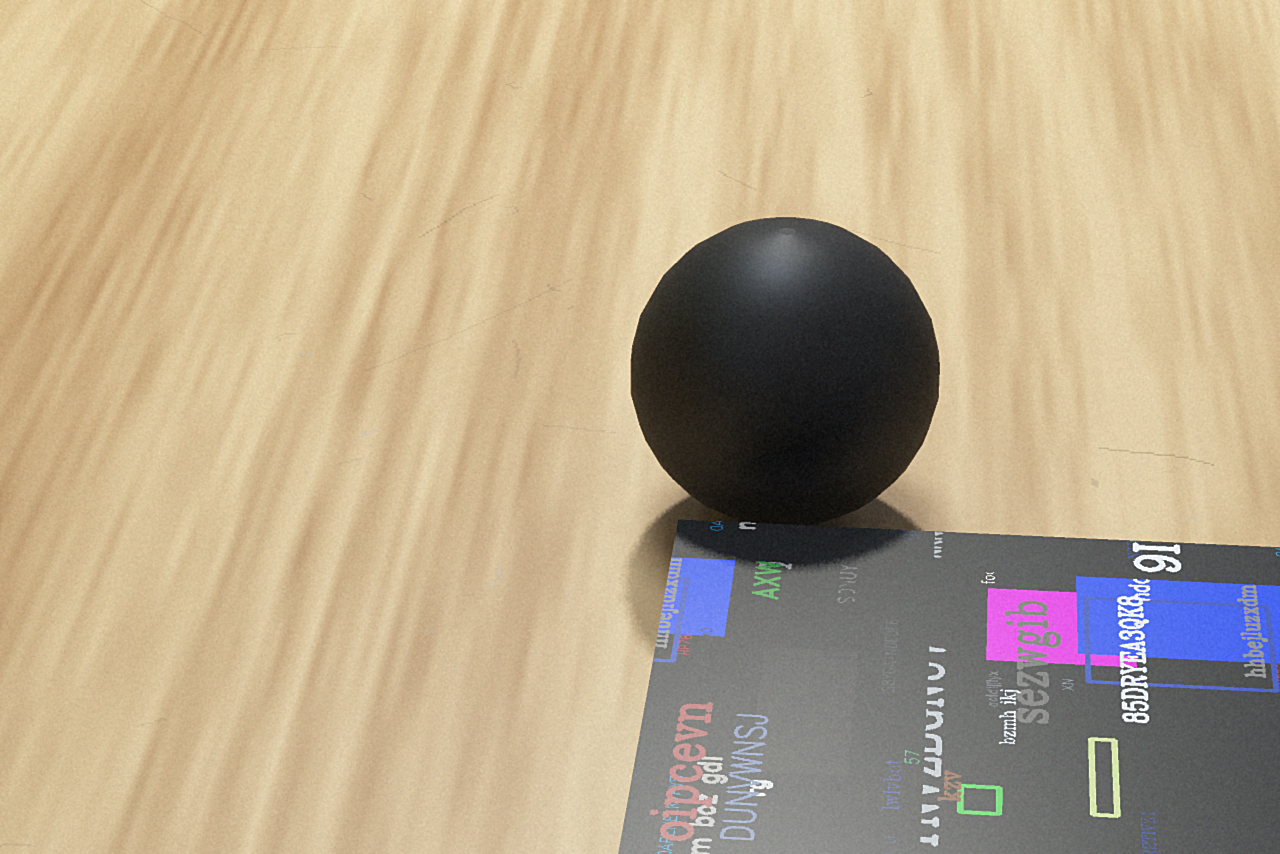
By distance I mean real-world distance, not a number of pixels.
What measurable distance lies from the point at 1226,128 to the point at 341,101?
157 millimetres

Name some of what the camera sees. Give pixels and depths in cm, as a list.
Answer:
- ball (785, 371): 45.3 cm

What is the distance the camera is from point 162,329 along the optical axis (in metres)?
0.534

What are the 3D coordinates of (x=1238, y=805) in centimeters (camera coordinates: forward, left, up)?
(39.7, -6.9, -4.4)

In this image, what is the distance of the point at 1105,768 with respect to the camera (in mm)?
404

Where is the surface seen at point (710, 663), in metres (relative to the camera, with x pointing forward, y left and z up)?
(0.424, -0.009, -0.029)

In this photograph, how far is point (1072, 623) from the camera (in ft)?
1.418

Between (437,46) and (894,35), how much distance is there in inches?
3.35

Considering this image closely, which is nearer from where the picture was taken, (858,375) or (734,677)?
(734,677)

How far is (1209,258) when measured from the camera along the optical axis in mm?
555

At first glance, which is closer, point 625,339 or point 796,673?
point 796,673

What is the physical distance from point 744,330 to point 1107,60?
0.196 meters

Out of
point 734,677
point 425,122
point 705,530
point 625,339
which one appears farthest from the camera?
point 425,122

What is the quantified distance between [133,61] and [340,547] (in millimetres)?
184

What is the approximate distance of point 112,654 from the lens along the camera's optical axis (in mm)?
451

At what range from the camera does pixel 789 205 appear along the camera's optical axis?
57.4 cm

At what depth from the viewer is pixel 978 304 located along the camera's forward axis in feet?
1.774

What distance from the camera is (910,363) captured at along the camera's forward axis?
460 mm
